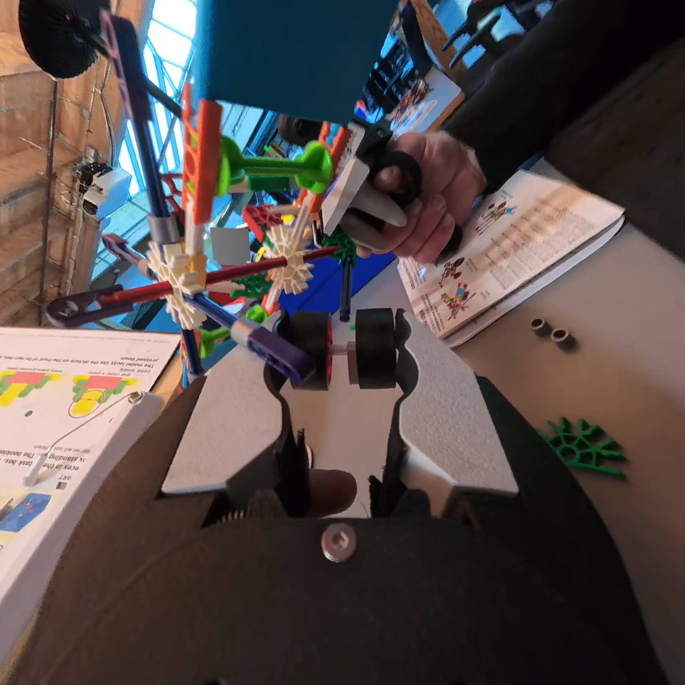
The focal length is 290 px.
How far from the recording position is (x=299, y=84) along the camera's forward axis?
3.30 inches

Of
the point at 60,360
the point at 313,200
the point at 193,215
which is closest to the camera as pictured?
the point at 193,215

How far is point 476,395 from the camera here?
84 millimetres

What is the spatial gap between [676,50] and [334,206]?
250 millimetres

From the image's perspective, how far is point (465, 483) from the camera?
0.06 meters

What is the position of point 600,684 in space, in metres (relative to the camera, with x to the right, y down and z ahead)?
(0.032, 0.043, 0.036)

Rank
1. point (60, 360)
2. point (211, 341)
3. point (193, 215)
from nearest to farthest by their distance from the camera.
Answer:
point (193, 215) → point (211, 341) → point (60, 360)

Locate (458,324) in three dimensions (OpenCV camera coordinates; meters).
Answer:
(0.092, -0.014, 0.227)

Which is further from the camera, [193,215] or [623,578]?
[193,215]

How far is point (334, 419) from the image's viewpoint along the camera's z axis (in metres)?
0.32

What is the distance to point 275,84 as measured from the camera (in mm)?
80

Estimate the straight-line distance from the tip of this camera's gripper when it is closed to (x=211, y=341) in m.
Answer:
0.08

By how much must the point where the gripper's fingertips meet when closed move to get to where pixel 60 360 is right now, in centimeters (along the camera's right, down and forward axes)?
(-30.2, 3.4, 15.6)

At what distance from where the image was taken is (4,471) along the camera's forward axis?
0.23 metres

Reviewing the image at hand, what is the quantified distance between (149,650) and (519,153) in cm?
35.6

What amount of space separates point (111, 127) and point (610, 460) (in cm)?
535.7

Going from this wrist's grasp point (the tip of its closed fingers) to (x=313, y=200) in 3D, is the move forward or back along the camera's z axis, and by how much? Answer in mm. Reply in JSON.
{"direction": "back", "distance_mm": 20}

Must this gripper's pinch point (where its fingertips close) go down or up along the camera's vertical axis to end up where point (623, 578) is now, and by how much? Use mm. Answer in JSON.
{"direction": "down", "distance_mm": 55}

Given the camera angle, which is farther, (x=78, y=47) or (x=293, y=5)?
(x=78, y=47)

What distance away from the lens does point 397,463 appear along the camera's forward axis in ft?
0.24

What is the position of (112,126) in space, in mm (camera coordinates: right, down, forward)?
(-2901, -2721, 3626)

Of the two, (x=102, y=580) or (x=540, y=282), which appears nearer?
(x=102, y=580)

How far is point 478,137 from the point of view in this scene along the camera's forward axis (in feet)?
0.83

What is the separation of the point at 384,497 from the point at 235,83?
23.2 centimetres

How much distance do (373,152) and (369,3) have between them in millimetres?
146

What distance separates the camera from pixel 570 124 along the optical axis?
23.5 cm

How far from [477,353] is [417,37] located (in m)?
3.11
